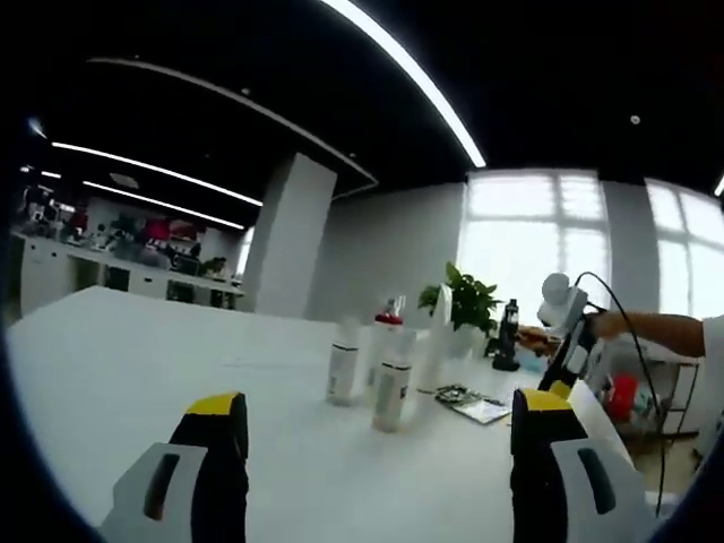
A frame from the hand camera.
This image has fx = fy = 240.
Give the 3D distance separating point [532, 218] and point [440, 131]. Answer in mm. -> They're about 1366 mm apart.
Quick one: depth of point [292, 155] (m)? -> The camera is 2.685 m from point [292, 155].
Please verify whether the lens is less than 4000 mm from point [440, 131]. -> yep
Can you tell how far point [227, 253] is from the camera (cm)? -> Somewhere near 440.2 cm.
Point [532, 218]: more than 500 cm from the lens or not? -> nope
